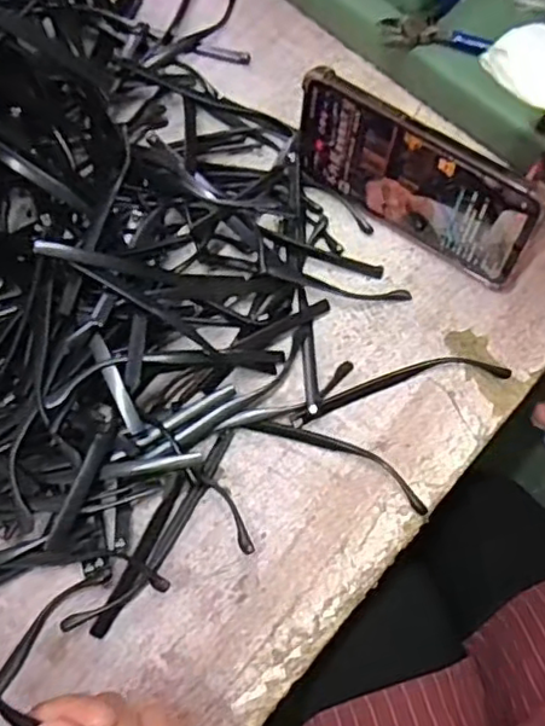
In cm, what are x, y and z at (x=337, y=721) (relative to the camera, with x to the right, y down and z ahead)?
(4.3, 23.3, 45.7)

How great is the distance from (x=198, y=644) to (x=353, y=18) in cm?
42.8

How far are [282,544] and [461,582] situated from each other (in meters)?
0.183

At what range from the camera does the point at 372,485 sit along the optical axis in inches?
16.55

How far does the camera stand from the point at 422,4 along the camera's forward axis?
1.561ft

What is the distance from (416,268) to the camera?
46.8cm

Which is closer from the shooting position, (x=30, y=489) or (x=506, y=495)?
(x=30, y=489)

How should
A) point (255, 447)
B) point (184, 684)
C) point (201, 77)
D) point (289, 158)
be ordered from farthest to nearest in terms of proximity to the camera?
point (201, 77), point (289, 158), point (255, 447), point (184, 684)

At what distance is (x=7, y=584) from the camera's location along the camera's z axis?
429mm

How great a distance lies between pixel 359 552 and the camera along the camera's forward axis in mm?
408

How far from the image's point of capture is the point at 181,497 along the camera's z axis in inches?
16.95

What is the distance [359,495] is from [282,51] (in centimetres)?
33.3

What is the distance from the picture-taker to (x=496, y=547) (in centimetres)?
53.9

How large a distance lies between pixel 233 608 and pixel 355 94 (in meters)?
0.305

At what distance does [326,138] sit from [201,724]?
1.155 ft

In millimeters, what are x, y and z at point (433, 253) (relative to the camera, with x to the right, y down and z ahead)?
(108, -72, 470)

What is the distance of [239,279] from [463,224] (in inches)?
5.70

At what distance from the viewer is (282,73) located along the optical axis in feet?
1.750

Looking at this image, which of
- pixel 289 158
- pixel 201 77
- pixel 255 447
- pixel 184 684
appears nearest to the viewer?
pixel 184 684

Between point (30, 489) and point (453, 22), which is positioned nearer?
point (30, 489)

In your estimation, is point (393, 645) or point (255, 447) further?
point (393, 645)

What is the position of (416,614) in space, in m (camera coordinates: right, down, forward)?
(0.103, 0.179, 0.495)

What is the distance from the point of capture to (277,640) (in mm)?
398
